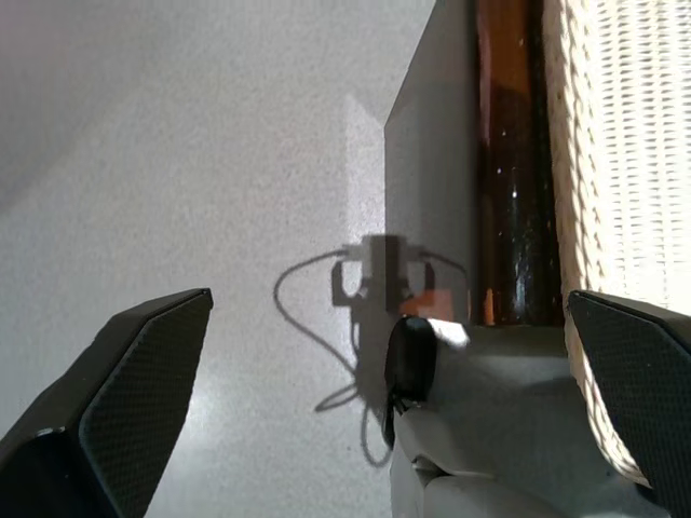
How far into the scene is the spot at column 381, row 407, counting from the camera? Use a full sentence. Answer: The camera sees the spot at column 381, row 407 at a depth of 63 cm.
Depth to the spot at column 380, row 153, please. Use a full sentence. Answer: Seen from the camera, the spot at column 380, row 153 lies at a depth of 64 cm.
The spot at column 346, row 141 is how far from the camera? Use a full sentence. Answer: The distance from the camera to the spot at column 346, row 141 is 65 cm.
